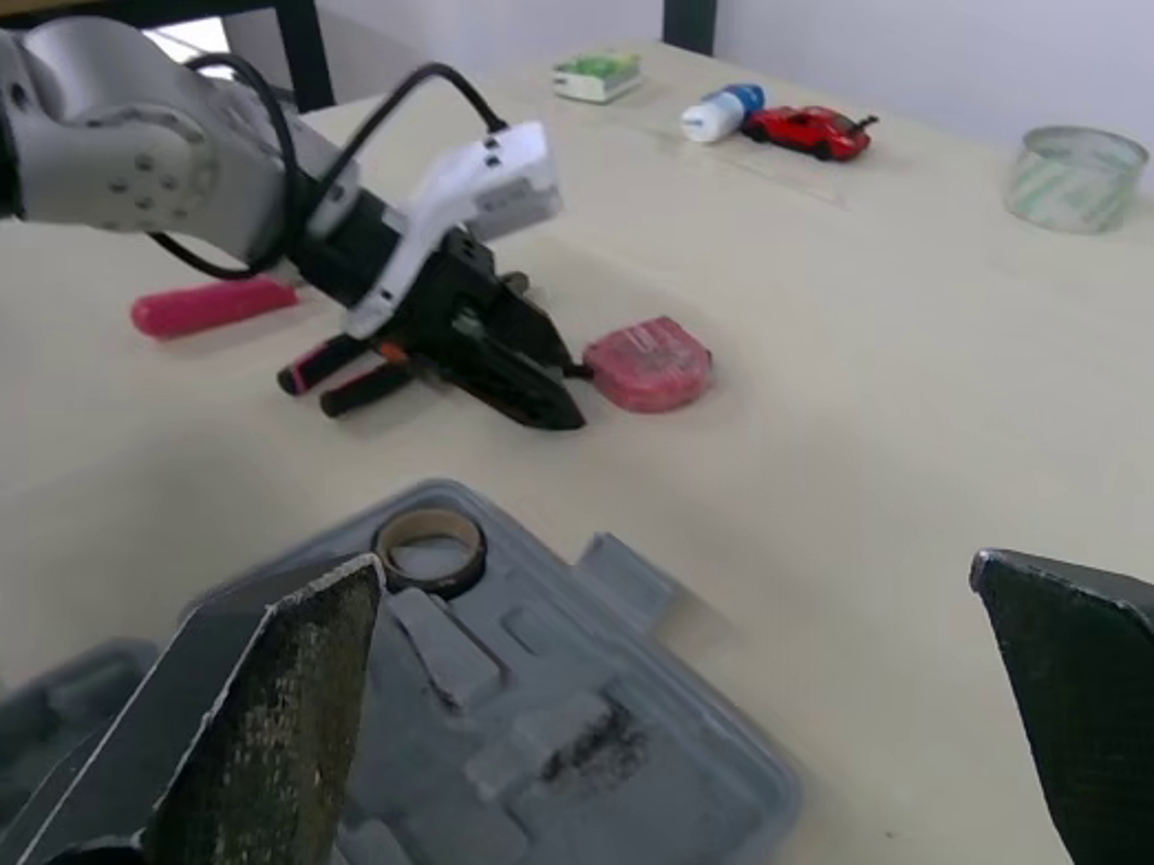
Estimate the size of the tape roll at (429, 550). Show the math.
Real size ≈ 4.4 cm
Opposite edges: (374, 539), (484, 561)
Apparent size = √((484 − 374)² + (561 − 539)²) = 112 px
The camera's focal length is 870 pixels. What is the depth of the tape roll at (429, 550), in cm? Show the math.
Distance from the camera = focal length × real size ÷ apparent size = 870 × 4.4 ÷ 112 = 34.2 cm
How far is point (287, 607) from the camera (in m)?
0.07
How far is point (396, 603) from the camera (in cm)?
31.8
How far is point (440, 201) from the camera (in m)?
0.35
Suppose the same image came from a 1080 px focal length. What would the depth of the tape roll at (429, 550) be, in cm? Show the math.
Distance from the camera = focal length × real size ÷ apparent size = 1080 × 4.4 ÷ 112 = 42.4 cm
